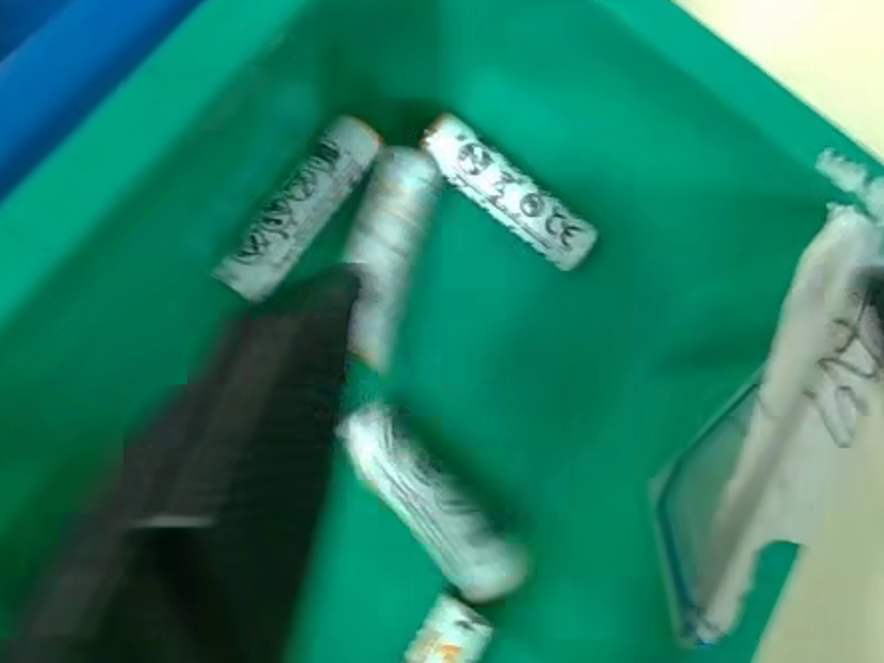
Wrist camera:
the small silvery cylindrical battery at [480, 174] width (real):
0.5 in
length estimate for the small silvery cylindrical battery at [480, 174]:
1.9 in
